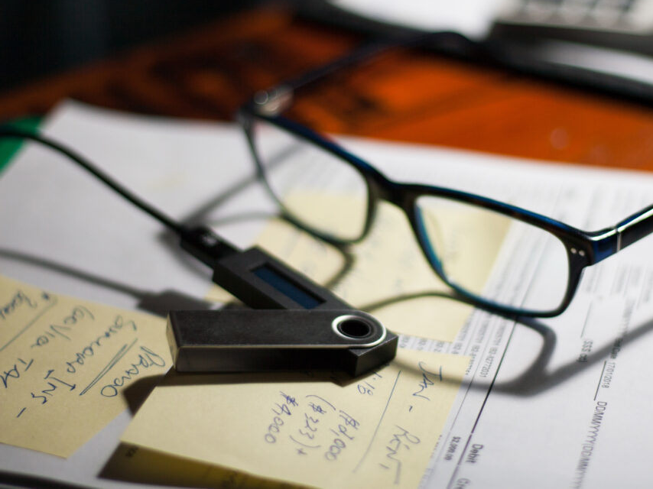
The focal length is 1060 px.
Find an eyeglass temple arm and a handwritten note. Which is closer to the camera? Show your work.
Eyeglass temple arm: pixel (353, 58), depth ≈ 41.1 cm
Handwritten note: pixel (378, 273), depth ≈ 30.7 cm
Compare the depths: 30.7 < 41.1
Closer: handwritten note
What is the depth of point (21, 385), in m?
0.26
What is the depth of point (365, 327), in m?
0.27
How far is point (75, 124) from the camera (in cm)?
37.8
